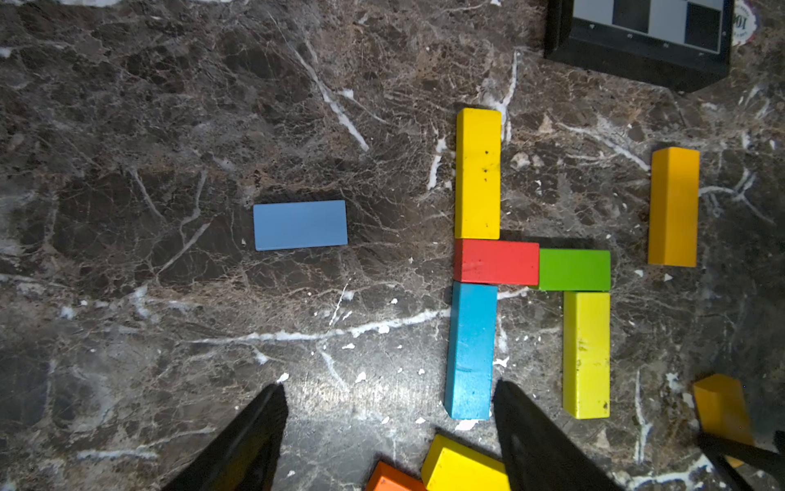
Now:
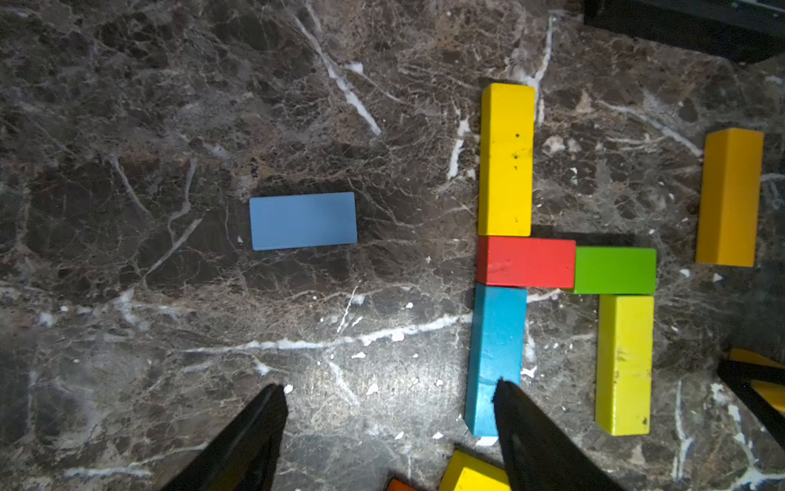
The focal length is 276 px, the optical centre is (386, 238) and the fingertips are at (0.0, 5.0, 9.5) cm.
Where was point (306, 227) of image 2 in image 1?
[302, 231]
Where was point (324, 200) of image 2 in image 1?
[319, 207]
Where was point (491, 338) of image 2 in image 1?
[466, 330]
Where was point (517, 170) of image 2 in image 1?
[486, 182]
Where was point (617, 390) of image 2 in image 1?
[580, 377]
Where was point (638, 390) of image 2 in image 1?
[598, 377]
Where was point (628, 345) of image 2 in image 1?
[588, 336]
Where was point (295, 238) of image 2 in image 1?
[293, 240]
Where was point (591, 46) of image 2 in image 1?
[551, 77]
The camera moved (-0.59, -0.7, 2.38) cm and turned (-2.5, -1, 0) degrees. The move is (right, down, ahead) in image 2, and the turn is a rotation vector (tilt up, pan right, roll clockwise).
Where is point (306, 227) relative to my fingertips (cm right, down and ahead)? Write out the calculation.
Same point in image 1: (302, 231)
Lens distortion: small
Corrected for the turn = (302, 231) rotated by (2.5, 1, 0) degrees = (307, 219)
Parallax in y = 219 - 227 = -8 px, too small to triangulate
Depth by eye ~ 16.2 cm
Right of the camera = (x - centre x) * depth / focal length = (306 - 386) * 16.2 / 276 = -4.7 cm
Down from the camera = (y - centre y) * depth / focal length = (227 - 238) * 16.2 / 276 = -0.6 cm
From the fingertips = (right, down, depth) - fingertips = (-4.7, -0.6, 16.2) - (0.0, 5.0, 9.5) = (-4.7, -5.6, 6.7) cm
Would the fingertips close on that exact spot? no
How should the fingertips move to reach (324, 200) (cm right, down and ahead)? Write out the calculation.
Same point in image 1: (319, 207)
Lens distortion: small
Corrected for the turn = (319, 207) rotated by (2.5, 1, 0) degrees = (324, 195)
Parallax in y = 195 - 200 = -5 px, too small to triangulate
Depth by eye ~ 16.3 cm
Right of the camera ~ -3.6 cm
Down from the camera ~ -2.1 cm
From the fingertips = (right, down, depth) - fingertips = (-3.6, -2.1, 16.3) - (0.0, 5.0, 9.5) = (-3.6, -7.1, 6.8) cm
Would the fingertips close on that exact spot? no
